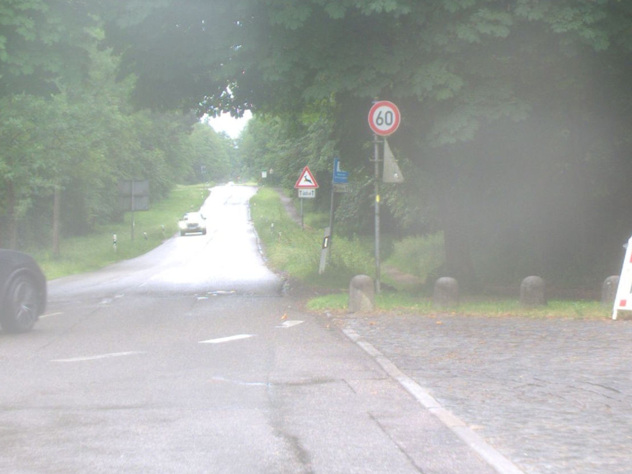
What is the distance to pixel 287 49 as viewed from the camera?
3593 cm

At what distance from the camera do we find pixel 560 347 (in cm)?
2061

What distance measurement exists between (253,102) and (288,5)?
4.91 m

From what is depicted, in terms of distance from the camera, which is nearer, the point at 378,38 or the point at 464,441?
the point at 464,441

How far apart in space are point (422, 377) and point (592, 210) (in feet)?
116

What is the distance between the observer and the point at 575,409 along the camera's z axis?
575 inches

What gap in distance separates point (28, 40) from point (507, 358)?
2085cm

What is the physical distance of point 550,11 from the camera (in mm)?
33979

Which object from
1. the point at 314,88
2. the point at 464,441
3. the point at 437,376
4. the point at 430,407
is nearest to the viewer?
the point at 464,441

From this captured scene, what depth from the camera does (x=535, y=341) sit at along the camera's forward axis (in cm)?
2158

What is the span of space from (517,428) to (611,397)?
2370 mm

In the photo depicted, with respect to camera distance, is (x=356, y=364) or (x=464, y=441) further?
(x=356, y=364)

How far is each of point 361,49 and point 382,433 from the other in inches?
902

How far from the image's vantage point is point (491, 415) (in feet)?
46.1

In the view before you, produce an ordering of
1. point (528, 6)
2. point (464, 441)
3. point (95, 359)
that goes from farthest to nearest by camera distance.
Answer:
point (528, 6) → point (95, 359) → point (464, 441)

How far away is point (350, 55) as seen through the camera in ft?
116

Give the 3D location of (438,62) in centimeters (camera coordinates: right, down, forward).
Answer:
(222, -315, 3535)

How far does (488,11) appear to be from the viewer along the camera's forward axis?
34986mm

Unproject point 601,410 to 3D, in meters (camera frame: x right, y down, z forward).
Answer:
(2.13, 1.28, 14.57)

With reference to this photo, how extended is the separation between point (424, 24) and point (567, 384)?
19565mm

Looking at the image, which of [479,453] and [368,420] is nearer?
[479,453]

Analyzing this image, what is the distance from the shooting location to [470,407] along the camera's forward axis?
14.6m

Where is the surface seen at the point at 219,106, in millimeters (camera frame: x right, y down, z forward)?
(-2189, -2941, 44107)
